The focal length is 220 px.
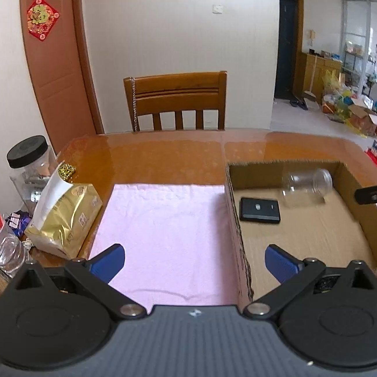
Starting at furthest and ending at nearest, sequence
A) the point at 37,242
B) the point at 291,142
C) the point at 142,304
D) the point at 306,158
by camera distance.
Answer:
the point at 291,142
the point at 306,158
the point at 37,242
the point at 142,304

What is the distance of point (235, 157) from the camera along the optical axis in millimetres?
504

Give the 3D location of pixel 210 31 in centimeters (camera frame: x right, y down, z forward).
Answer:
(17.5, -137.1, 151.5)

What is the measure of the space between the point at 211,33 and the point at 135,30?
0.667m

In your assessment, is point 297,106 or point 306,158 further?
point 297,106

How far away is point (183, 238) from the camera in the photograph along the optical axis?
1.101 ft

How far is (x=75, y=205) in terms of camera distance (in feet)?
1.061

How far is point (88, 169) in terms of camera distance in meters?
0.498

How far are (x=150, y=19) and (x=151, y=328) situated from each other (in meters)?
2.087

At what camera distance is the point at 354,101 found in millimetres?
2326

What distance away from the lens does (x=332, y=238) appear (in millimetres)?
293

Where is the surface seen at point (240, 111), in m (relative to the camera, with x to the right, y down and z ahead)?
(0.514, -0.777, 2.020)

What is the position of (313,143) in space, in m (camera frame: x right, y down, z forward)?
(0.370, -0.138, 0.555)

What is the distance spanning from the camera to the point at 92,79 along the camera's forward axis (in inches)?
70.11

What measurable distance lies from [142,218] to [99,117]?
2.017 metres

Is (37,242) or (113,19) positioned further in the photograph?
(113,19)

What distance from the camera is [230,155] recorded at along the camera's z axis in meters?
0.508

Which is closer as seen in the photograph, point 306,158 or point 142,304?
point 142,304

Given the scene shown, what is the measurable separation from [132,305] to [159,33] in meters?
2.051

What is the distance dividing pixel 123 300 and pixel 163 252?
0.261 meters

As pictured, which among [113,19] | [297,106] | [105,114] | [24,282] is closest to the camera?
[24,282]

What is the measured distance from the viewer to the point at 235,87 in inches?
73.12

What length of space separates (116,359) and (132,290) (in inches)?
10.26
